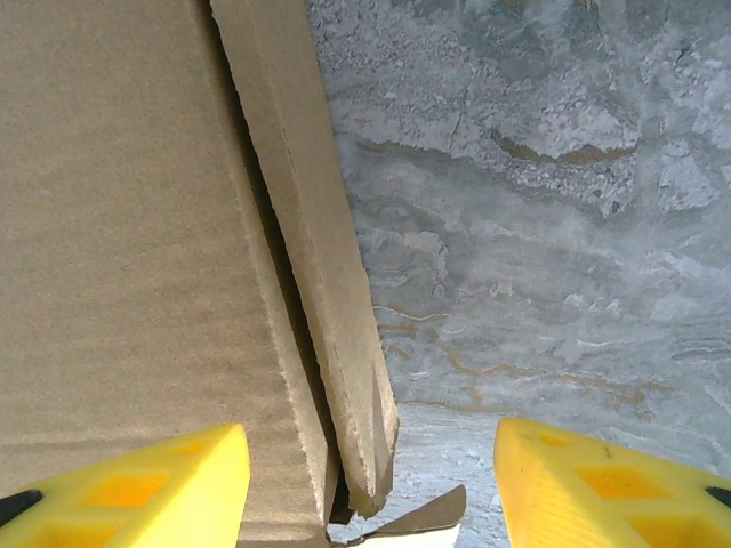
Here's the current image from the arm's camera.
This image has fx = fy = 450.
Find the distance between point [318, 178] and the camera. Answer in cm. 11.5 centimetres.
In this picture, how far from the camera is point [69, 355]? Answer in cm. 11.8 centimetres.
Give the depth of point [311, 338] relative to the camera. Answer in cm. 11.0 centimetres.
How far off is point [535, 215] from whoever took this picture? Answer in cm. 13.7 centimetres.
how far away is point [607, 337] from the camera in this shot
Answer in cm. 14.2 centimetres.
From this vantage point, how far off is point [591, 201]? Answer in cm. 13.2 centimetres.
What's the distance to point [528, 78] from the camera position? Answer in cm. 12.7 centimetres.
